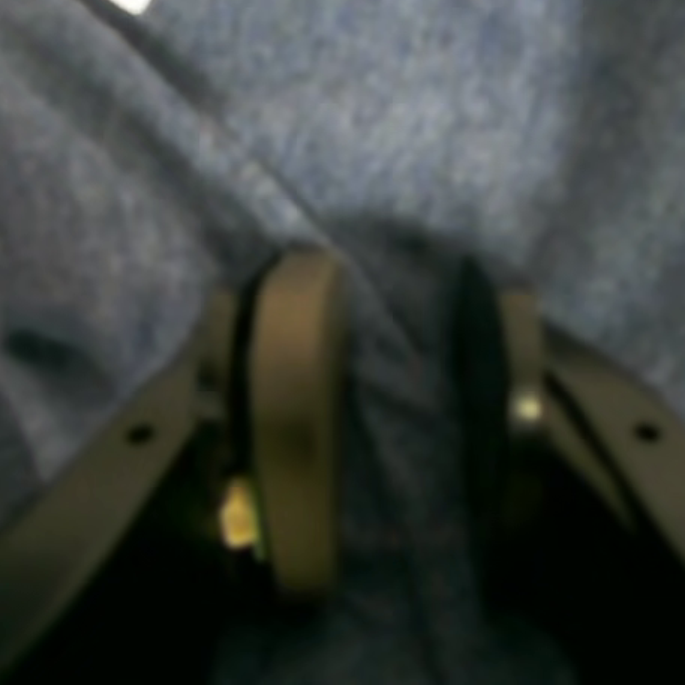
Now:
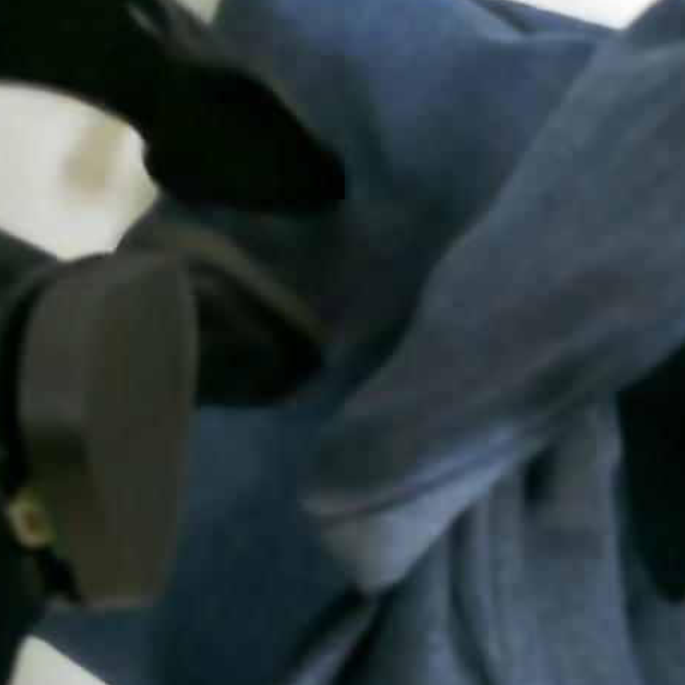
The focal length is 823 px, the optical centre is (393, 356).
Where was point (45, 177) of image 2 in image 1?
out of view
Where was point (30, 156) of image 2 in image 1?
out of view
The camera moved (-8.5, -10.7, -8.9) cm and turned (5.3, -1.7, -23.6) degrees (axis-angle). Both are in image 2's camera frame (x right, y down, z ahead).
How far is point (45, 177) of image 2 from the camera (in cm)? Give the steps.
Same point in image 1: out of view, so can't triangulate
Estimated depth ≈ 26.7 cm
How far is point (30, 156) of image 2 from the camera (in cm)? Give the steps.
Same point in image 1: out of view, so can't triangulate
Estimated depth ≈ 26.8 cm
